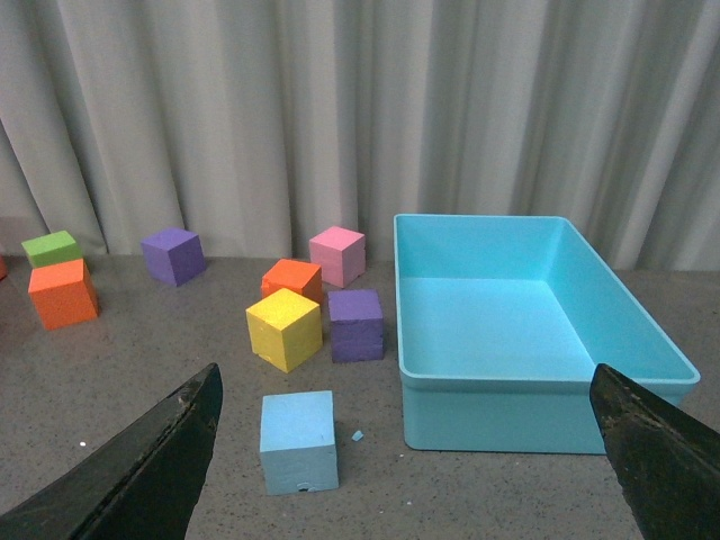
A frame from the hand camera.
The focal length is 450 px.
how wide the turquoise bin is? approx. 10.8 inches
